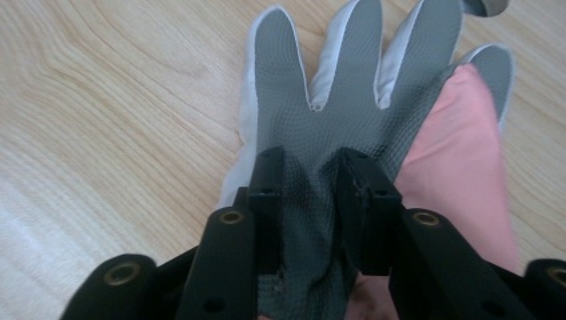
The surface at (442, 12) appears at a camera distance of 121mm.
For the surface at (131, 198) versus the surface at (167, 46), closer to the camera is the surface at (131, 198).
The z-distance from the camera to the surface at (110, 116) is 124mm.
